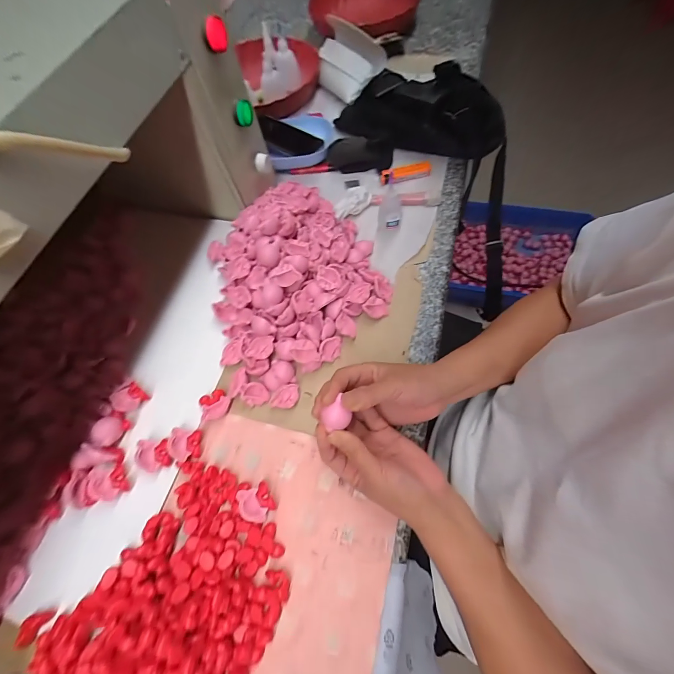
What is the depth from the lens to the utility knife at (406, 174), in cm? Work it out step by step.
Edges: (380, 178), (432, 167)
True size parallel to the image plane: about 8.5 cm
Apparent size = sqrt((432 - 380)^2 + (178 - 167)^2) = 53 px
Focal length: about 310 px
Depth = focal length * true size / apparent size = 310 * 8.5 / 53 = 49.7 cm
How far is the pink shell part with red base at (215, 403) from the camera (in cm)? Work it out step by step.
Edges: (215, 389), (215, 420)
True size parallel to the image plane: about 3.7 cm
Apparent size = 420 - 389 = 31 px
Depth = focal length * true size / apparent size = 310 * 3.7 / 31 = 37.0 cm
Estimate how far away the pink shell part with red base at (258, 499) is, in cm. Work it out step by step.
Edges: (262, 480), (262, 523)
True size parallel to the image plane: about 4.5 cm
Apparent size = 523 - 480 = 43 px
Depth = focal length * true size / apparent size = 310 * 4.5 / 43 = 32.4 cm
